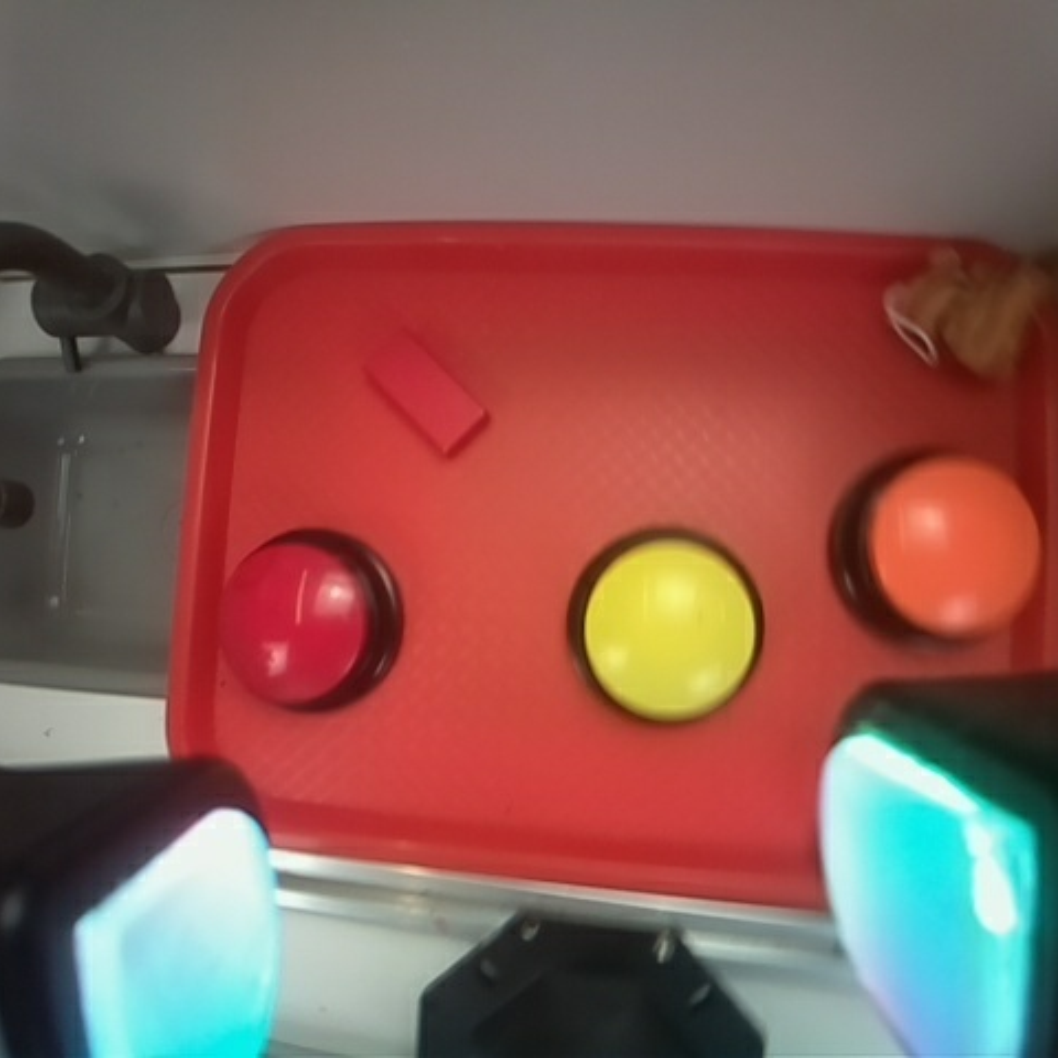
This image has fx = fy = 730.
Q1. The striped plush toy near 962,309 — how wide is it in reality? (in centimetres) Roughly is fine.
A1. 6

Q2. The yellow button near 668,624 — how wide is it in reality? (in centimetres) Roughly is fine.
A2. 8

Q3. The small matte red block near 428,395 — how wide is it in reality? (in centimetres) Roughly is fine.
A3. 3

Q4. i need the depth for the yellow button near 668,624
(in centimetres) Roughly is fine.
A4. 30

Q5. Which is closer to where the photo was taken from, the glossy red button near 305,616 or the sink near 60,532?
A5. glossy red button

